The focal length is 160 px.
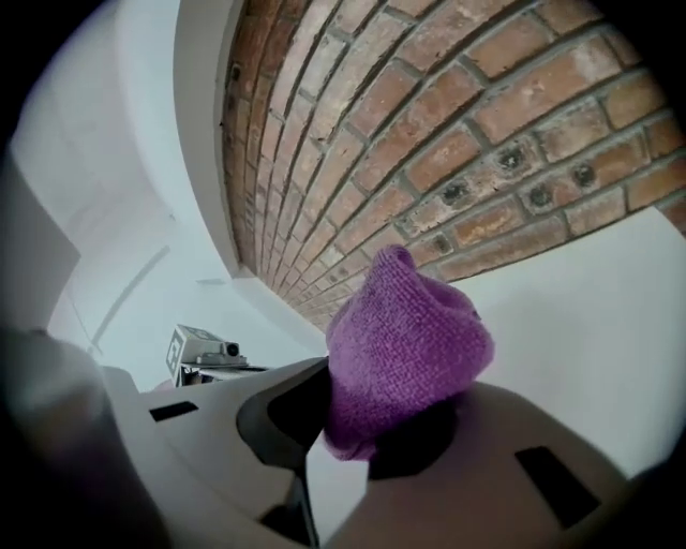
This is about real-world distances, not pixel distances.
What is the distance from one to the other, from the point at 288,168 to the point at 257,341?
1.270 meters

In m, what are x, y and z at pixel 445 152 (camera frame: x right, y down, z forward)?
(0.132, -0.167, 0.165)

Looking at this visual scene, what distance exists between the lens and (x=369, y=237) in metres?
0.350

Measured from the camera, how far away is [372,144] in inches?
8.13

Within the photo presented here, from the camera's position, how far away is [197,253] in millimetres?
853

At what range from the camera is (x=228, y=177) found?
1.504ft

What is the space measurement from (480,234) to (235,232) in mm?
1057

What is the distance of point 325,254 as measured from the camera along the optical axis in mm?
489

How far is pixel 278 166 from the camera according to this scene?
329 mm

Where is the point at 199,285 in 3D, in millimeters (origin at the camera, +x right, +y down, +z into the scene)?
(-1215, 71, 1063)

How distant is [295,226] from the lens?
46.9cm

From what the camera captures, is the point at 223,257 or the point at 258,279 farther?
the point at 258,279

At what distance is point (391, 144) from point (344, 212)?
0.555 ft

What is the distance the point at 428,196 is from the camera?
0.223 meters

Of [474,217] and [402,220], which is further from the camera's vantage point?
[402,220]

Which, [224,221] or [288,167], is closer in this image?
[288,167]

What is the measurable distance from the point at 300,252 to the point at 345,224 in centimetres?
26.3
